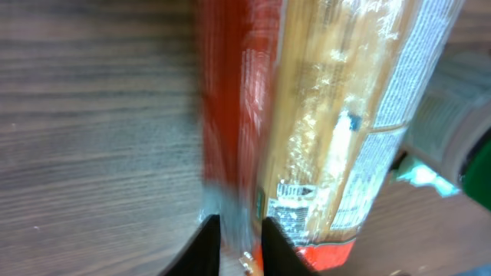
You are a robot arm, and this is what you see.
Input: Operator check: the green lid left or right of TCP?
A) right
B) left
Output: A)
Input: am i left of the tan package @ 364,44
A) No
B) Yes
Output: B)
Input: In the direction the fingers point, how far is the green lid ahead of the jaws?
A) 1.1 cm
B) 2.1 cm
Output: B)
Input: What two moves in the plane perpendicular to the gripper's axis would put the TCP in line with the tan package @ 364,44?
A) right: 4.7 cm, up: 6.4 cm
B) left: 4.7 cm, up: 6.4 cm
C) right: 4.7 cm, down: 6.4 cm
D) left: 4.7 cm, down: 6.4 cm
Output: A)
